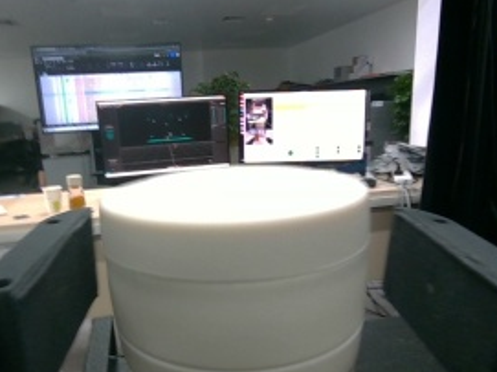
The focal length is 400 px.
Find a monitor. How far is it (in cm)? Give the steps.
Position in the image: (87, 74)
Edge pixels: (38, 89), (181, 86)
Size in the image = √((181 - 38)² + (89 - 86)²) = 143 px
True size ≈ 129.9 cm
Depth = focal length · true size / size in the image = 400 · 129.9 / 143 = 363.4 cm
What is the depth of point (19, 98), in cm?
498.2
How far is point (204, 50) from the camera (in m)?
5.288
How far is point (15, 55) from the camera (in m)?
4.996
